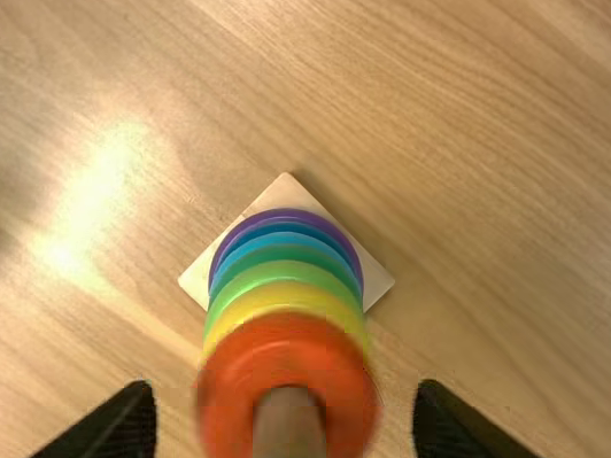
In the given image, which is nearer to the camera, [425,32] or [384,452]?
[425,32]

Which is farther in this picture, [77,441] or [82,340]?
[82,340]

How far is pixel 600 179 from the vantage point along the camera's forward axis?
0.258m

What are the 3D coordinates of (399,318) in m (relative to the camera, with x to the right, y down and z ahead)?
(0.054, 0.052, 0.262)

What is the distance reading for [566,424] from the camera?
71 mm

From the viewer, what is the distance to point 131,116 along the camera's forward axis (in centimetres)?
24.5

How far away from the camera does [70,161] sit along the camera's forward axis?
24.6cm

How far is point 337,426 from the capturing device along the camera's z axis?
11.8cm

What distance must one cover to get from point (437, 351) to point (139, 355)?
0.176 meters

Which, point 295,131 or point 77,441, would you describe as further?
point 295,131

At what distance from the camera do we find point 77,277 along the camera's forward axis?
252mm

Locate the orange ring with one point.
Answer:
[230, 396]

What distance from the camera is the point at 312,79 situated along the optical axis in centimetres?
24.6

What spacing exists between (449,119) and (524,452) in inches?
7.98

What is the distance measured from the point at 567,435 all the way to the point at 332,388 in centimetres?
5.8

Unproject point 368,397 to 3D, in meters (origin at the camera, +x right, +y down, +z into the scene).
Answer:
(0.017, 0.045, 0.118)

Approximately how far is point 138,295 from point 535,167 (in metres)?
0.238

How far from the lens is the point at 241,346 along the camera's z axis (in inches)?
4.59
